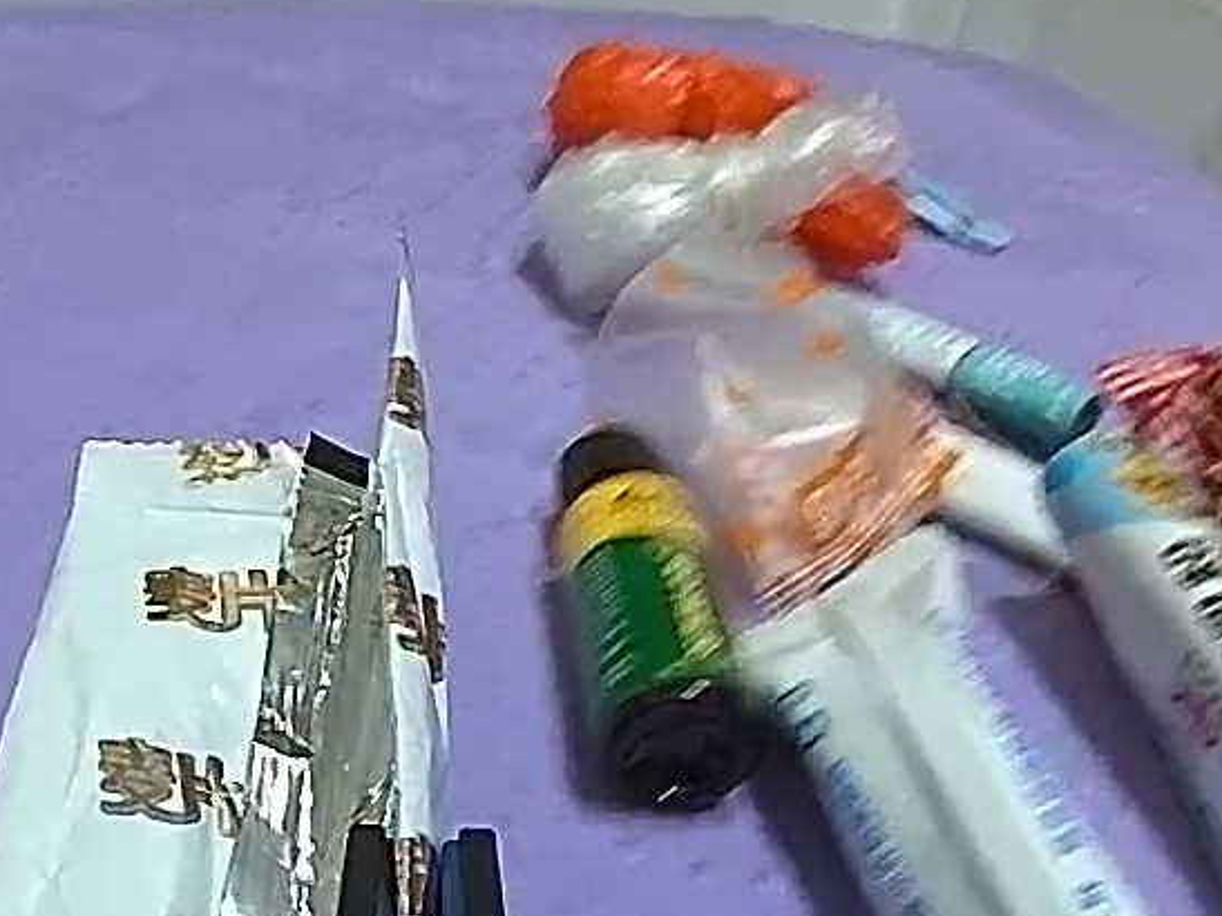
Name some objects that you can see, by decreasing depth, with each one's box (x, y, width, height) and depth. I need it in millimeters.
orange plastic bag: [547, 40, 364, 237], 336 mm
clear plastic bag: [534, 96, 369, 217], 288 mm
clear plastic bag: [594, 232, 355, 380], 226 mm
green bottle: [556, 427, 201, 384], 182 mm

